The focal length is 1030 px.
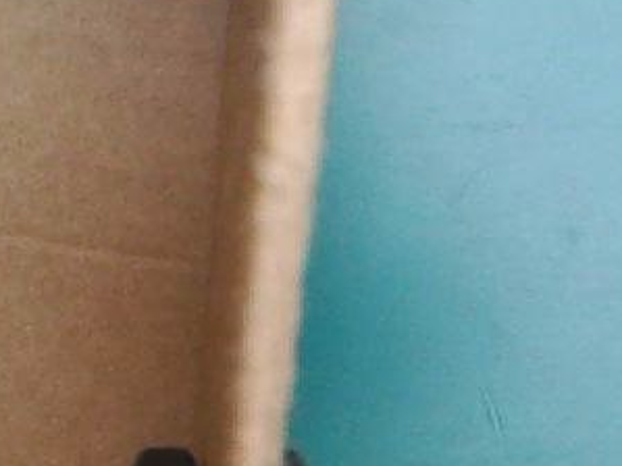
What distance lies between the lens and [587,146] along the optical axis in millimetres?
200

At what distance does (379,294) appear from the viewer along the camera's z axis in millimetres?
201

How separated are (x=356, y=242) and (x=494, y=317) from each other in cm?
3.0

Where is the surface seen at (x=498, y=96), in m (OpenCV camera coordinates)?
(0.035, -0.025, 0.198)

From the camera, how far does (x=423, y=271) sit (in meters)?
0.20

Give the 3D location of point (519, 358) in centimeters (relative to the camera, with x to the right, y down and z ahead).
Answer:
(4.0, 2.4, 20.3)

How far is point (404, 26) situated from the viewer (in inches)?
7.73

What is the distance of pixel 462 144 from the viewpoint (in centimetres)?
19.9

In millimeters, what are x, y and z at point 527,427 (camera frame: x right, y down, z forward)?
(42, 38, 205)

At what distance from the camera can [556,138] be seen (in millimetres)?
200

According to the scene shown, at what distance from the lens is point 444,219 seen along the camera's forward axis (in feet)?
0.66

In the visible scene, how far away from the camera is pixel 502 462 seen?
0.673 feet

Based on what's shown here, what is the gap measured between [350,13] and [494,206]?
4.6 centimetres

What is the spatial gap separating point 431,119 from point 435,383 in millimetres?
51

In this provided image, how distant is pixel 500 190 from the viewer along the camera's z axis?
7.87 inches

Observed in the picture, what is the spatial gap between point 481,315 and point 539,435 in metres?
0.03

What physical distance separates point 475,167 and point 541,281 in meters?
0.03

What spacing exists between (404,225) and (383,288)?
0.042 ft
